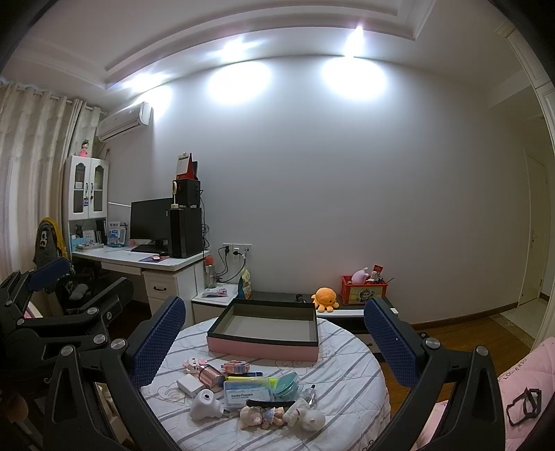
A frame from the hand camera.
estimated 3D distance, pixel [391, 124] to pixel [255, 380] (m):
1.928
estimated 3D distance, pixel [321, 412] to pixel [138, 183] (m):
2.338
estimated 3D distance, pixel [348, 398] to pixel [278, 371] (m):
0.170
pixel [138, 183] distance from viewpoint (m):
1.853
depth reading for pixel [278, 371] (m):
0.414
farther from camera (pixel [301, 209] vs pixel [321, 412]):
pixel [301, 209]
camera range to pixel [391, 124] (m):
1.413
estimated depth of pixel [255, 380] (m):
0.336
